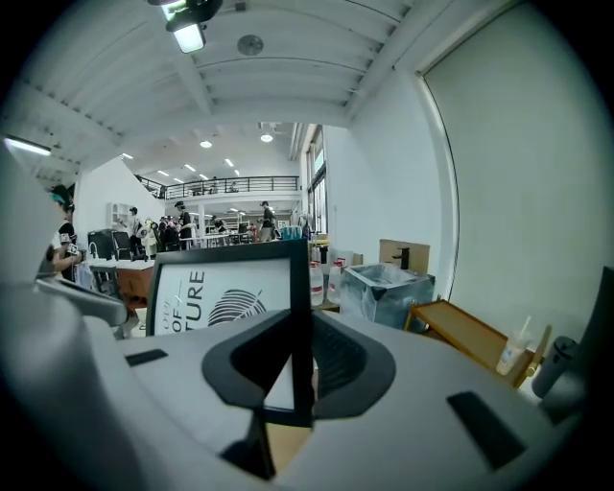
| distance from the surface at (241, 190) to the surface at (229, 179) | 0.78m |
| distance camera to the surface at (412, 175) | 0.96m |
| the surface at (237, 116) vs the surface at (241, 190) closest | the surface at (237, 116) |
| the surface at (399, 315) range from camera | 0.72m |
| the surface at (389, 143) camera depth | 1.13m |
